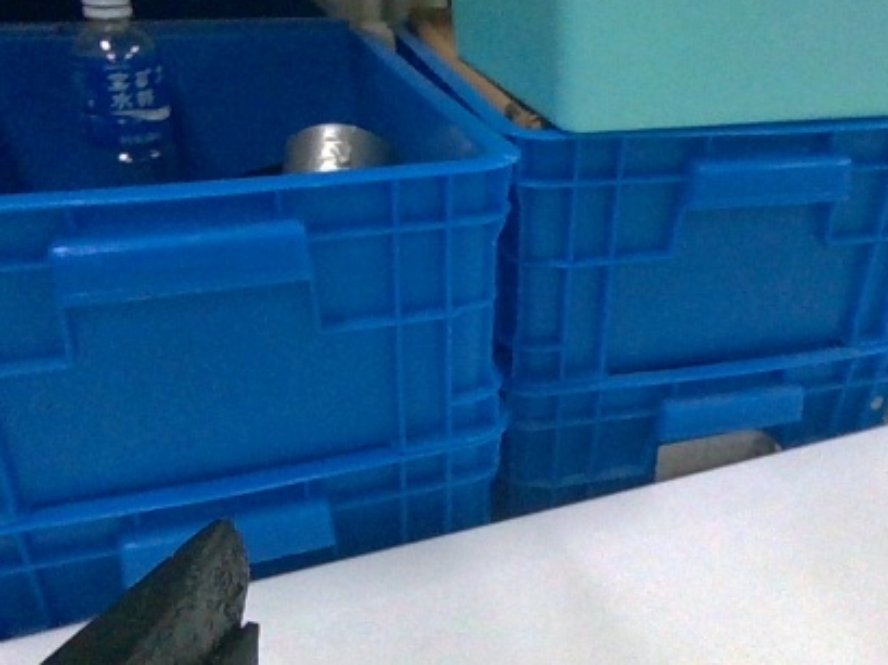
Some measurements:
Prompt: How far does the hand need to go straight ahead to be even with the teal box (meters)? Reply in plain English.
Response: Looking down the gripper's axis, the fingertips are behind the teal box by 0.387 meters.

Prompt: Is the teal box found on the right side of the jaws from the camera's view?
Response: yes

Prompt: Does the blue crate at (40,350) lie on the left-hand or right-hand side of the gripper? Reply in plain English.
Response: Horizontally, the blue crate at (40,350) is offset from the gripper to the left.

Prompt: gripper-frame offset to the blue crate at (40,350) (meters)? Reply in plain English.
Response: Measured from the fingertips in gripper coordinates, the blue crate at (40,350) lies 0.225 meters to the left, 0.122 meters down and 0.255 meters forward.

